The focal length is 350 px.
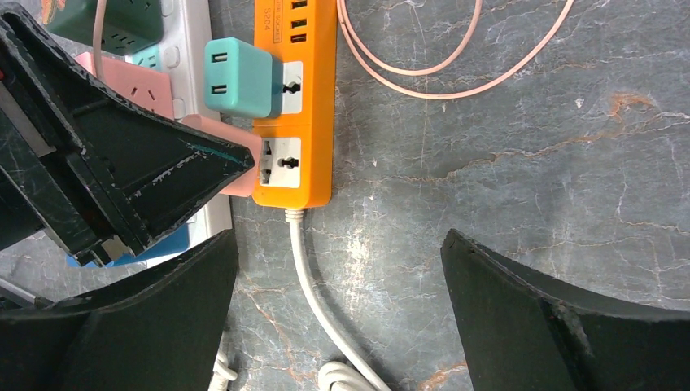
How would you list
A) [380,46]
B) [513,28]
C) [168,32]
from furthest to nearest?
1. [168,32]
2. [380,46]
3. [513,28]

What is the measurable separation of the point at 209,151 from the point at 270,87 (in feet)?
0.20

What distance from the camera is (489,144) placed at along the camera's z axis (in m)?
0.21

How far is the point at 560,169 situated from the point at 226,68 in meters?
0.20

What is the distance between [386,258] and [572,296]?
16.8cm

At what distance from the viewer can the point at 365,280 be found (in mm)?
251

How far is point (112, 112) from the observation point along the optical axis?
14.8 cm

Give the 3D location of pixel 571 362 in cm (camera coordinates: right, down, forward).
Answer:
(4.3, 3.1, 6.6)

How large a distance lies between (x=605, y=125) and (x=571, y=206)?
0.05 meters

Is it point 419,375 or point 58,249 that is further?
point 58,249

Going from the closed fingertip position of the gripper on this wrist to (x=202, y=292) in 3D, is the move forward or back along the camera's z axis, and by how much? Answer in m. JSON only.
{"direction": "back", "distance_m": 0.040}

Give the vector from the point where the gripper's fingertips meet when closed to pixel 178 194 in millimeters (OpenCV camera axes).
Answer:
(-80, -18, 24)

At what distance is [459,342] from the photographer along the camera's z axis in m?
0.23

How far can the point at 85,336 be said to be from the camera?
0.199 feet

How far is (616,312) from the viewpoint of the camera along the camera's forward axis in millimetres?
64

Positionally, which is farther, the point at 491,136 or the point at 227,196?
the point at 227,196

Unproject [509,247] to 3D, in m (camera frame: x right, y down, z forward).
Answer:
(0.100, 0.030, 0.210)

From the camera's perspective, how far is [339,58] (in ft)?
0.82

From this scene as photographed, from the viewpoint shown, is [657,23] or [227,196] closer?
[657,23]

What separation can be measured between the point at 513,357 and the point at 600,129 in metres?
0.16

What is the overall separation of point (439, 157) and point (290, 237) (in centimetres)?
12.1

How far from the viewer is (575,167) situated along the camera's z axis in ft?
0.64

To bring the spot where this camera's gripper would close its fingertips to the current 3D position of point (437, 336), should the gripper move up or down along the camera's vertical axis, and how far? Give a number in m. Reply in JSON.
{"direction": "down", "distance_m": 0.076}

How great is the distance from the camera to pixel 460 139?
0.22 meters

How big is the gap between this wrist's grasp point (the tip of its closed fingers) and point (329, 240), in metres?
0.11

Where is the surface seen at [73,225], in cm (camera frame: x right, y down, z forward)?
(-10.2, 1.1, 13.1)

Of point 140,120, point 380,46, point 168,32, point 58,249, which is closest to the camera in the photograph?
point 140,120
